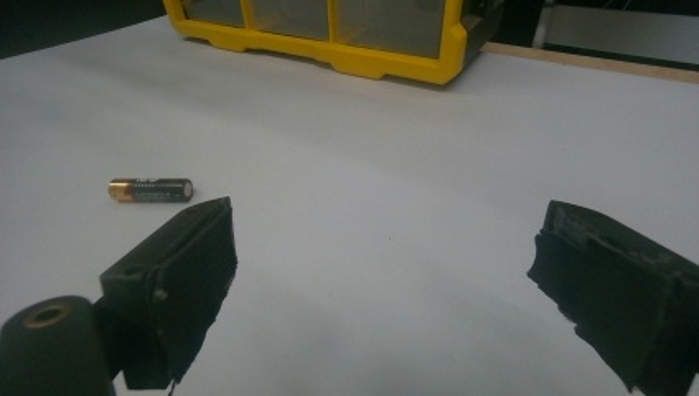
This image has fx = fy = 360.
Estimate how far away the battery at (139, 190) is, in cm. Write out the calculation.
Actual size: about 5.0 cm
Opposite edges: (109, 190), (192, 190)
Apparent size = 192 - 109 = 83 px
Distance = focal length * actual size / apparent size = 360 * 5.0 / 83 = 21.7 cm
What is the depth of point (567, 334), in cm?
15.0
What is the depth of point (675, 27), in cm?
90.4
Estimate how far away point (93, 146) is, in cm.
28.3
